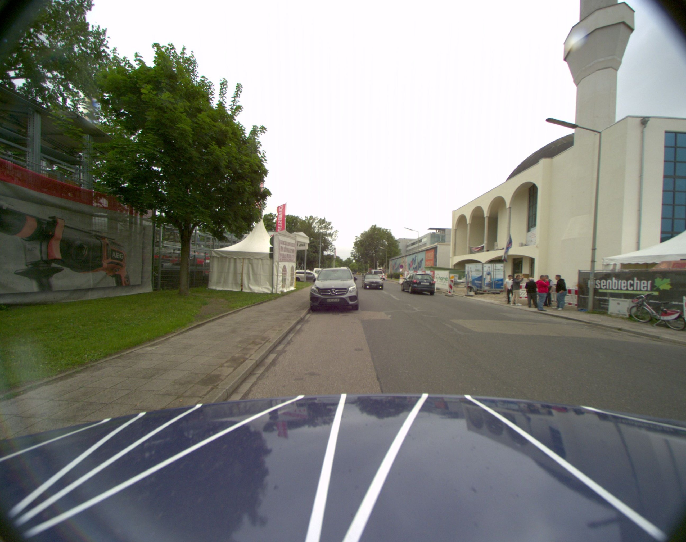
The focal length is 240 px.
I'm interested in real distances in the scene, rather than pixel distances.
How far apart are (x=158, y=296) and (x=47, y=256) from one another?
3972 mm

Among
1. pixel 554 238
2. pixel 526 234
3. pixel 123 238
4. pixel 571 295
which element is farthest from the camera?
pixel 526 234

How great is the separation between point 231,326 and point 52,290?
5839 mm

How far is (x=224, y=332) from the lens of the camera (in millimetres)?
6145

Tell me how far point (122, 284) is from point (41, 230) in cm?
311

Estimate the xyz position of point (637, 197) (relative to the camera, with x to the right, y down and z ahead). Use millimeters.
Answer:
(18330, -4766, 15059)

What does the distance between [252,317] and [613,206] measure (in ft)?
74.6

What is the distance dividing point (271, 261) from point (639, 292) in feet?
54.1

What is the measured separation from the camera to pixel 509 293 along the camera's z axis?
14727 mm

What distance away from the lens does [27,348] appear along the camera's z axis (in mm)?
4305

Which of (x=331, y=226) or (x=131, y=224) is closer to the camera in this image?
(x=131, y=224)

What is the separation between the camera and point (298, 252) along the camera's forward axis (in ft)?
84.2

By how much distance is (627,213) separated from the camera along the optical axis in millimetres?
15070

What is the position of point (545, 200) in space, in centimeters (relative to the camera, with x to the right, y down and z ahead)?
(1715, -622, 2055)

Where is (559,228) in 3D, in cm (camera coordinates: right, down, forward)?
(1750, -364, 1958)

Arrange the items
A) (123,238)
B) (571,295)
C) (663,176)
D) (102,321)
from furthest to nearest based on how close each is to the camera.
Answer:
(663,176) > (571,295) > (123,238) > (102,321)

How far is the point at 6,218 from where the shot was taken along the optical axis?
6272 millimetres

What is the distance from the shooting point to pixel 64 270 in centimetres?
759

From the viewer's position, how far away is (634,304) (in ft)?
29.8

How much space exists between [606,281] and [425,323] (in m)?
9.46

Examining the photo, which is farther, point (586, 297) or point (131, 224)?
point (586, 297)

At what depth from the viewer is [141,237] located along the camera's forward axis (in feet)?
33.9

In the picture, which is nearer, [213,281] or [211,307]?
[211,307]
